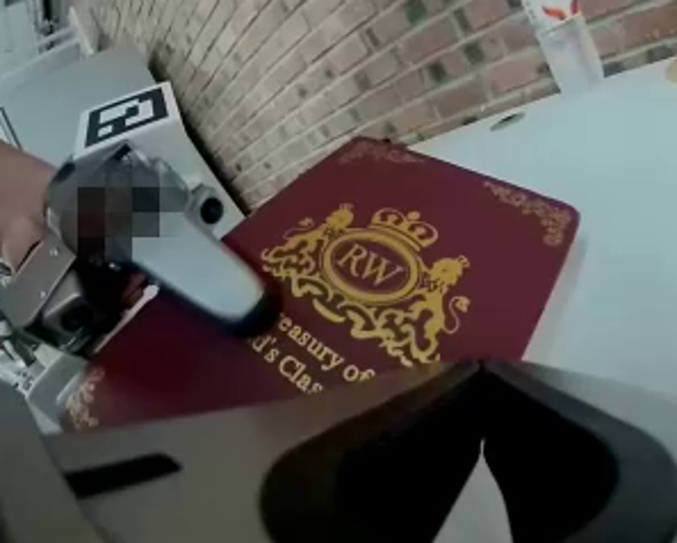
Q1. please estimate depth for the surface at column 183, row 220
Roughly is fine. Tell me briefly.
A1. Depth: 17 cm.

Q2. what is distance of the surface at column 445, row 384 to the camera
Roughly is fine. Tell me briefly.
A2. Depth: 10 cm.

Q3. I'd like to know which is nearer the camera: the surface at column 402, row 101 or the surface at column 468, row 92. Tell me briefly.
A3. I'd say the surface at column 468, row 92.

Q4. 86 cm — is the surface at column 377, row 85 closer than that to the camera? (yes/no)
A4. yes

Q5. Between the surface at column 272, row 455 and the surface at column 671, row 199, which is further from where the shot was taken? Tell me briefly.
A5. My answer is the surface at column 671, row 199.

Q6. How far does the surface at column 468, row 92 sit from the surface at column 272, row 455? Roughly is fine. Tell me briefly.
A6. Around 62 cm, point to point.

